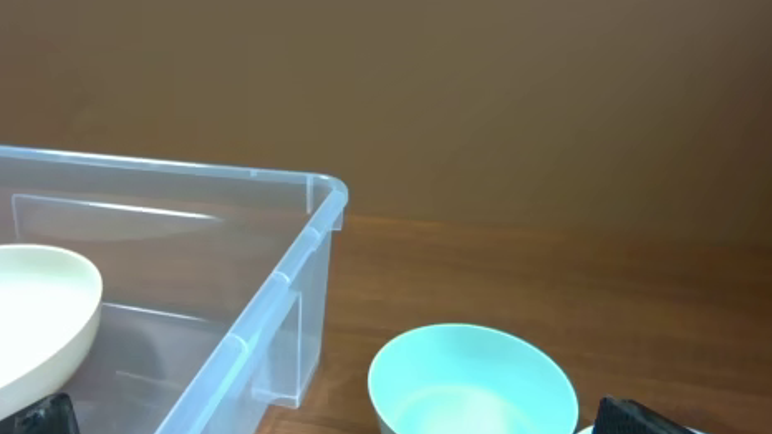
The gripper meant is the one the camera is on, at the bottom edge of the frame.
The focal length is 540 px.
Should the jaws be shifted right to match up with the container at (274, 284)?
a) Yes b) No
b
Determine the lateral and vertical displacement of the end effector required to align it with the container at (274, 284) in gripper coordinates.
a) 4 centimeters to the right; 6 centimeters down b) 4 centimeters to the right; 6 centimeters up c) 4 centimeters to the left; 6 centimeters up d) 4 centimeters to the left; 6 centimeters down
d
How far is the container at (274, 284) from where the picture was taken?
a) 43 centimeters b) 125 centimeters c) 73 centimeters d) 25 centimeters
d
